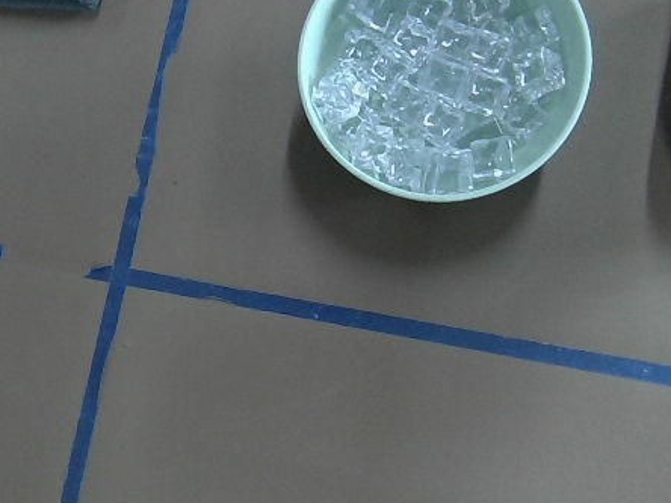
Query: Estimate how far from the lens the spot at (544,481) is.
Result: 36.0 centimeters
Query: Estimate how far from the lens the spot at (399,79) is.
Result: 35.4 centimeters
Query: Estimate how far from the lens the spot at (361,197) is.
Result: 38.5 centimeters
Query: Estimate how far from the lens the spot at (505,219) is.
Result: 37.8 centimeters
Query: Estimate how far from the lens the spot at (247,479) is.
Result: 36.9 centimeters
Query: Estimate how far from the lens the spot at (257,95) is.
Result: 39.6 centimeters
